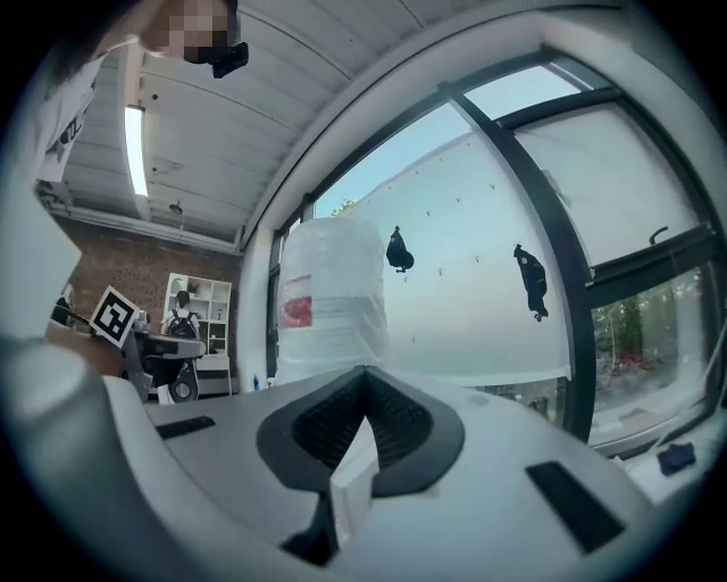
Which one is farther, camera-wise: the bottle at (331, 304) or pixel (315, 193)?
pixel (315, 193)
From this vantage point, how far off is pixel (210, 240)?
Roughly 229 centimetres.
Please tell me the depth of pixel (301, 350) as seen from the camera.
Approximately 29 centimetres.
